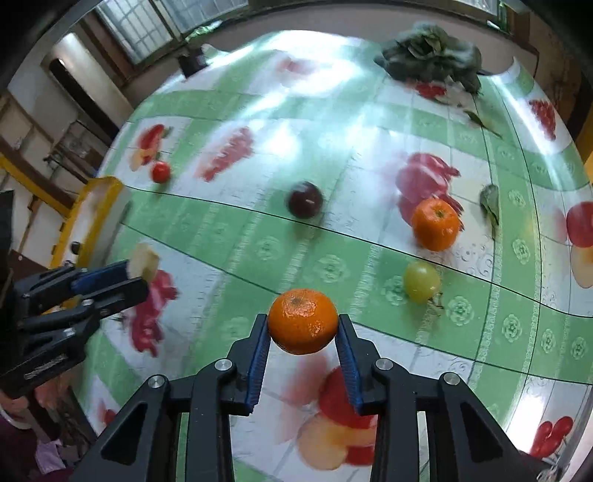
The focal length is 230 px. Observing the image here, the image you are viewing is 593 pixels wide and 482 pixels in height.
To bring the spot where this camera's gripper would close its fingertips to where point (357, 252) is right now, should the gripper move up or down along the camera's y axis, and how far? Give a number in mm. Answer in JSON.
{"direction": "up", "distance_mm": 44}

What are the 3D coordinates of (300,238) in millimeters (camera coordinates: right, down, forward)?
(1, -19, 175)

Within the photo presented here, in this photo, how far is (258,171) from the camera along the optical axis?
0.699 ft

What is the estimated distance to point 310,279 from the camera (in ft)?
0.532

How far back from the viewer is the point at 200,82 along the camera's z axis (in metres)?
0.279

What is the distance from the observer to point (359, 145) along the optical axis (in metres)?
0.196

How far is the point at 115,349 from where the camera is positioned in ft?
0.605

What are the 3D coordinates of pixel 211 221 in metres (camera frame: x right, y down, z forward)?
(-0.083, -0.039, 0.204)

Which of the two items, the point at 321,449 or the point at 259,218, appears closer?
the point at 321,449

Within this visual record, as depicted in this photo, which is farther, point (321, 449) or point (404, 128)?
point (404, 128)

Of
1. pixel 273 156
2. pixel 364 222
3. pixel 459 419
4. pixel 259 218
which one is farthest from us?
pixel 273 156

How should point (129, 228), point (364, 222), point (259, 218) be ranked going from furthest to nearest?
1. point (129, 228)
2. point (259, 218)
3. point (364, 222)

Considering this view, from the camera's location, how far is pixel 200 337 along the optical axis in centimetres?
16.6

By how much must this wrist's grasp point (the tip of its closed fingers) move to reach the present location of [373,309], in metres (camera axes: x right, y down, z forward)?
(0.049, -0.006, 0.015)

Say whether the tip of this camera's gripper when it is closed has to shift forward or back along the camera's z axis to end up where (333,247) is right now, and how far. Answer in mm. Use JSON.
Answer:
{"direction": "forward", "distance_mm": 37}

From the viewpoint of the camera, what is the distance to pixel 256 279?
17.2 cm

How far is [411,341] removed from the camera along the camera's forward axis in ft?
0.426

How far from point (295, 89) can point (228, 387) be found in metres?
0.355

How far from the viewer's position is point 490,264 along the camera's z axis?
0.129m

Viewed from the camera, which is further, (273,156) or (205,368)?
(273,156)

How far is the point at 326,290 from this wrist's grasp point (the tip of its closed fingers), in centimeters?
3.7

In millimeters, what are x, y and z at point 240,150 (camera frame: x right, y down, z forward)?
(-66, -129, 234)

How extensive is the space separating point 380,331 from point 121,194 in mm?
355

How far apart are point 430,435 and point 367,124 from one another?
26.2 centimetres

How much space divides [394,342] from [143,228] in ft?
0.956

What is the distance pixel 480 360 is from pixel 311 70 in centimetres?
42.1
